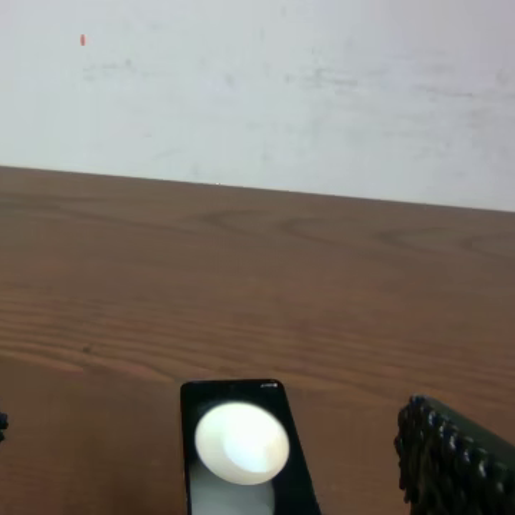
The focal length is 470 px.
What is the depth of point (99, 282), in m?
0.42
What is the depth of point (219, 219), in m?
0.54
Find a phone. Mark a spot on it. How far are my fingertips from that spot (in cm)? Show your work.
Where the fingertips would meet: at (196, 422), depth ≈ 9.5 cm
Phone: at (281, 495), depth ≈ 24.7 cm
Ahead = object depth − fingertip depth = 24.7 − 9.5 = 15.2 cm
Right of the fingertips ≈ 4.4 cm
Down from the fingertips ≈ 9.3 cm
Total distance = √(ahead² + right² + down²) = √(15.2² + 4.4² + 9.3²) = 18.4 cm
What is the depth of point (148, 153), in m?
0.60
